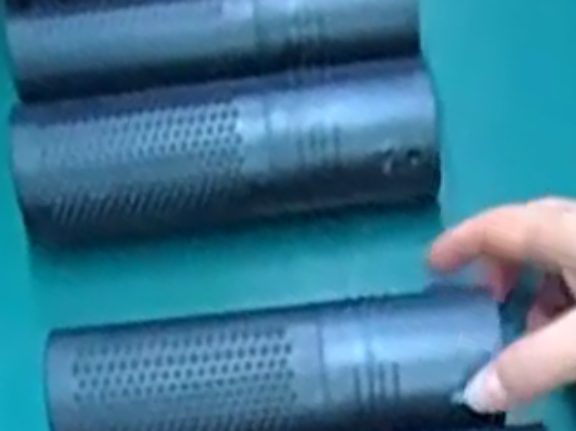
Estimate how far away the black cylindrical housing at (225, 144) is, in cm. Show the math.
Edges: (14, 183), (437, 130)
Physical span ~ 17.5 cm
Apparent span = sqrt((437 - 14)**2 + (183 - 130)**2) = 426 px
Focal length ~ 1330 px
Distance = focal length * physical span / apparent span = 1330 * 17.5 / 426 = 54.6 cm
